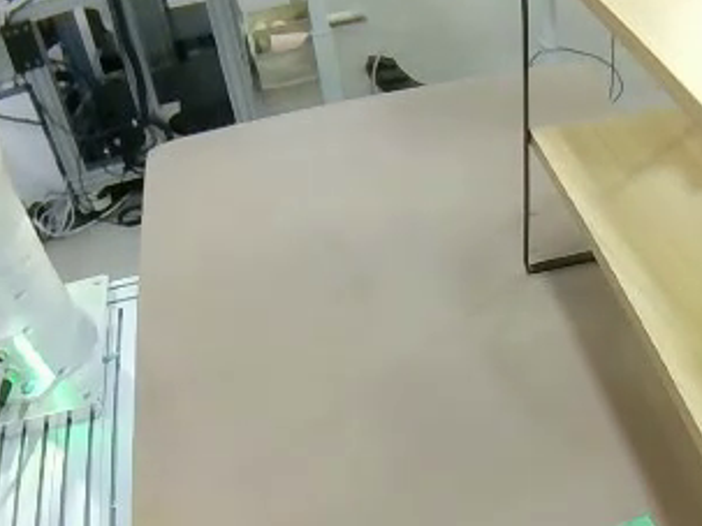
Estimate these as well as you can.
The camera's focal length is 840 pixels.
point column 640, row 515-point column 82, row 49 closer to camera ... Point column 640, row 515.
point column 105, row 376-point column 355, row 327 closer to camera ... Point column 355, row 327.
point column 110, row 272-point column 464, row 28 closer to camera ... Point column 110, row 272.
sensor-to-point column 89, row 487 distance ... 0.863 m.
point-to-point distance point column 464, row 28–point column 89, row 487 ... 2.328 m.
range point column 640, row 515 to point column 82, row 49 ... 2.351 m.
